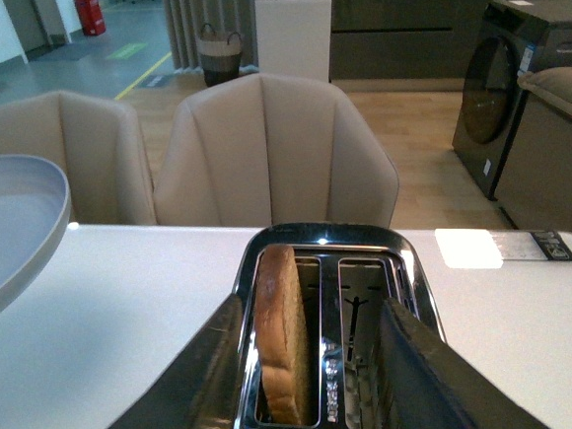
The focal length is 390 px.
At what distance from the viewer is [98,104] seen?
2.524 feet

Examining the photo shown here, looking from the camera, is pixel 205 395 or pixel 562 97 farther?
pixel 562 97

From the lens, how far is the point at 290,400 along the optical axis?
0.768 ft

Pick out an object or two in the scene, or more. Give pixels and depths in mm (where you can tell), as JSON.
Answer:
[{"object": "toaster", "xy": [329, 266], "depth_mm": 324}, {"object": "dark appliance", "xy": [502, 69]}, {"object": "plate", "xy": [4, 228], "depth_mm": 280}, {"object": "bread", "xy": [280, 336], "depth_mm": 228}, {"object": "small label card", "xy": [527, 245], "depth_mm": 626}]

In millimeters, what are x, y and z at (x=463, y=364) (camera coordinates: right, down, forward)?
(34, 29, 74)

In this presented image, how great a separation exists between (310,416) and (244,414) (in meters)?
0.044

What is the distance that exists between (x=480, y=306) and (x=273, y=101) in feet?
1.809

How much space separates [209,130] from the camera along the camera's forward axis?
31.32 inches

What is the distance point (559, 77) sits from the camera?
1448 millimetres

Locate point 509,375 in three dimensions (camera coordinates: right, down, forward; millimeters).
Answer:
(257, 185, 448)

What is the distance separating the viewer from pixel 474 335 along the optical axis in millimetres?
492

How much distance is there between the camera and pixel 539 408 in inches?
16.38

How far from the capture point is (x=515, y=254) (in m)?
0.607

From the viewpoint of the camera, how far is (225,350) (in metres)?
0.079

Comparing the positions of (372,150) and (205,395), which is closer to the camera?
(205,395)

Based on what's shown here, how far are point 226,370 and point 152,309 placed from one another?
0.496 m

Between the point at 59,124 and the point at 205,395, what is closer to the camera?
the point at 205,395

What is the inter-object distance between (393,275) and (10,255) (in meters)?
0.279
